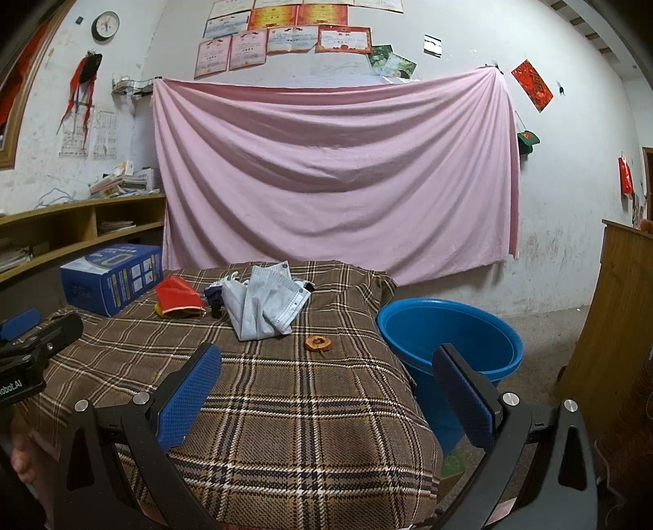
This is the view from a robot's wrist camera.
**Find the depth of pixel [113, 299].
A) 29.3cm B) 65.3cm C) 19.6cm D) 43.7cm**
A

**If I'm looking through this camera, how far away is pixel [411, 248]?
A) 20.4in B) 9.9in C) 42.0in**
C

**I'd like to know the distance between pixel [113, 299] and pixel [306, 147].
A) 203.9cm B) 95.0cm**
B

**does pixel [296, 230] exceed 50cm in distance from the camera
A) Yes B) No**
A

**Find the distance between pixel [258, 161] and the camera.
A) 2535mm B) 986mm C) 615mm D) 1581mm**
B

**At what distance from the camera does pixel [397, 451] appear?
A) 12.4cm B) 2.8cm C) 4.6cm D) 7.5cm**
A

